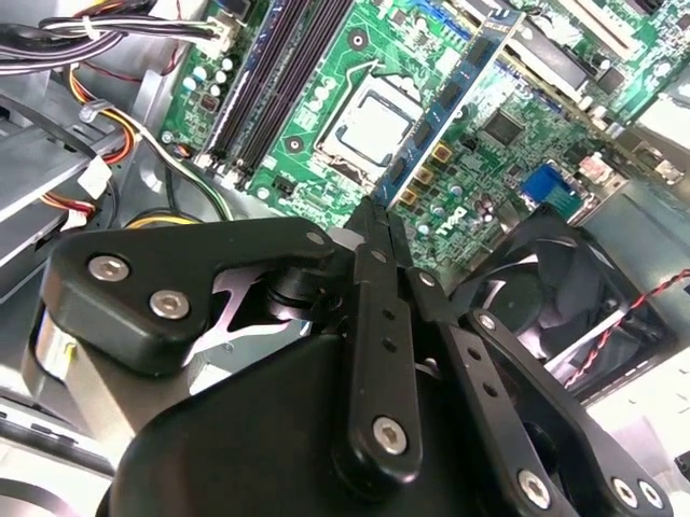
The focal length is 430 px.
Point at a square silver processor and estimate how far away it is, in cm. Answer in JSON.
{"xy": [377, 119], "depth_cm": 26.4}
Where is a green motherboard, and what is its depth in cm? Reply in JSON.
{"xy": [515, 126], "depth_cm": 26.6}
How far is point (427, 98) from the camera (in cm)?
26.1
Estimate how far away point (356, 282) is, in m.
0.10
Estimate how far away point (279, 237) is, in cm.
10.6
